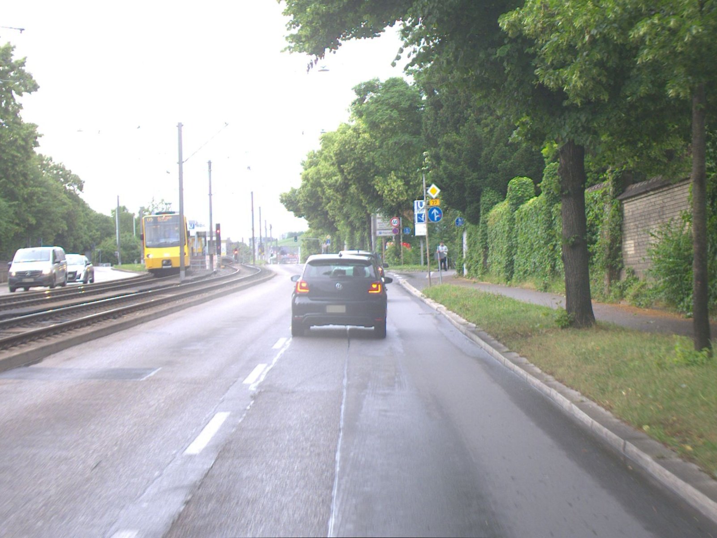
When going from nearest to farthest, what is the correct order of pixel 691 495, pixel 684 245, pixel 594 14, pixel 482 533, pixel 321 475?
pixel 482 533 < pixel 691 495 < pixel 321 475 < pixel 594 14 < pixel 684 245

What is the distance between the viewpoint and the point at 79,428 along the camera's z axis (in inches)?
490

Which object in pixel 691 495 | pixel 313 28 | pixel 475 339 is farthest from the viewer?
pixel 475 339

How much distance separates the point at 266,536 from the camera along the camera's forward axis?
808cm

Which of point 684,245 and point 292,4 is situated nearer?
point 292,4

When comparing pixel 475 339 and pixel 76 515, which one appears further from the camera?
pixel 475 339

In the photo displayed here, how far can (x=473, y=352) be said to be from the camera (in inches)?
851

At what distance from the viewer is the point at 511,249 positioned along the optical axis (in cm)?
5666

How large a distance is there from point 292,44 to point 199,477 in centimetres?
1352

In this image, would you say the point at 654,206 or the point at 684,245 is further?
the point at 654,206

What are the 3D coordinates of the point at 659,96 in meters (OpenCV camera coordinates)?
(4.04, -2.30, 20.59)

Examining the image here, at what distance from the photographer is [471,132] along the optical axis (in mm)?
61460

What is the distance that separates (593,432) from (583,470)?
2293 mm

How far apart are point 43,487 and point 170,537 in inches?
71.1

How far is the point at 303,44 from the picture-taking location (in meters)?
22.7

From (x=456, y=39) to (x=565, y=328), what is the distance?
14.5ft

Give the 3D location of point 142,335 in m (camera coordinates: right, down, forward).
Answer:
(-3.47, 1.06, 24.68)

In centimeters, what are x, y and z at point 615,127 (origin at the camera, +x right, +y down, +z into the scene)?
(438, -241, 2626)

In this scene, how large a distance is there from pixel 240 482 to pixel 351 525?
1.66 metres

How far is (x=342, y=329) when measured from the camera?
2659cm

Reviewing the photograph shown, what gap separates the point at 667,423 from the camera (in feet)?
38.6

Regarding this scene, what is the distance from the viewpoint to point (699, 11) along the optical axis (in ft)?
47.7

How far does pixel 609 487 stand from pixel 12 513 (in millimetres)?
3680
